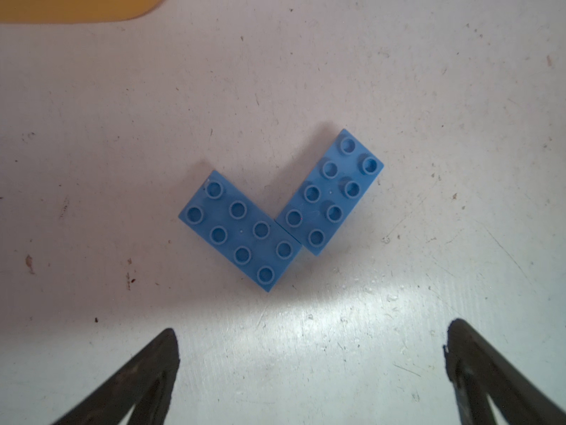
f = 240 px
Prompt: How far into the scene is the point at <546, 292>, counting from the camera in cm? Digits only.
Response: 16.1

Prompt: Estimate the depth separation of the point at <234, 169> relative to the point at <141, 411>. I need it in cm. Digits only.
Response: 6.7

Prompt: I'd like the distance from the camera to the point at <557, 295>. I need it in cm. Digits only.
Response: 16.1

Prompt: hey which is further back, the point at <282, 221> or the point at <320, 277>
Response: point at <320, 277>

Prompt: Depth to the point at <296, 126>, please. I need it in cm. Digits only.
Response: 15.1

